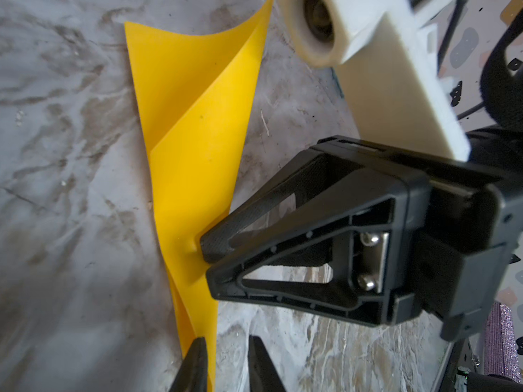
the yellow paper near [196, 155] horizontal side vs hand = left
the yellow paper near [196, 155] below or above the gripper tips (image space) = above
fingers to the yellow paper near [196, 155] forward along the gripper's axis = 0.05 m
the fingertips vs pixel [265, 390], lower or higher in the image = higher
